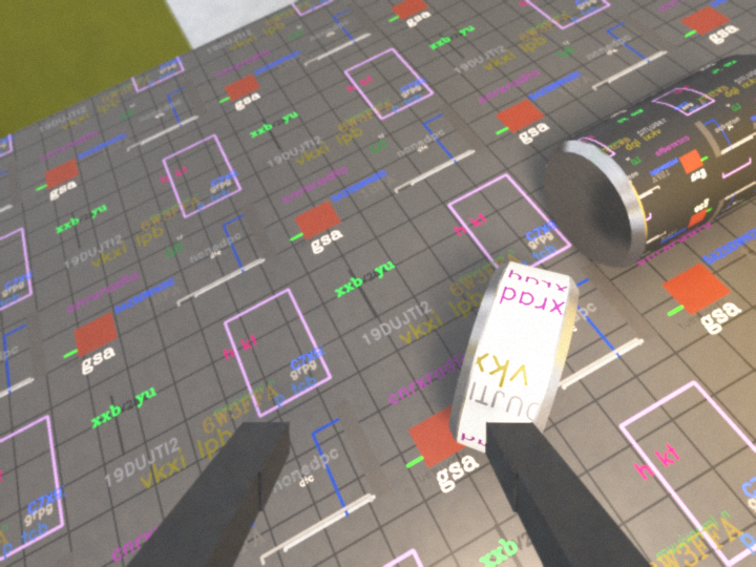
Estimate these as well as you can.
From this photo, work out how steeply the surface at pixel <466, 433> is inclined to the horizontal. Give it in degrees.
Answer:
72 deg
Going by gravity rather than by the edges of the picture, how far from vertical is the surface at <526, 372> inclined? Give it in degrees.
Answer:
66 deg
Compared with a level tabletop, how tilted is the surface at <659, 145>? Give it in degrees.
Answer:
10 deg
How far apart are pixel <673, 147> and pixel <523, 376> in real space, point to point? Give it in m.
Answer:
0.135m
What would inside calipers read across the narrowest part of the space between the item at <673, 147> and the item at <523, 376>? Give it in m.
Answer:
0.039m
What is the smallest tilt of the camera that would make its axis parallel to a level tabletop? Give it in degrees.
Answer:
61 deg
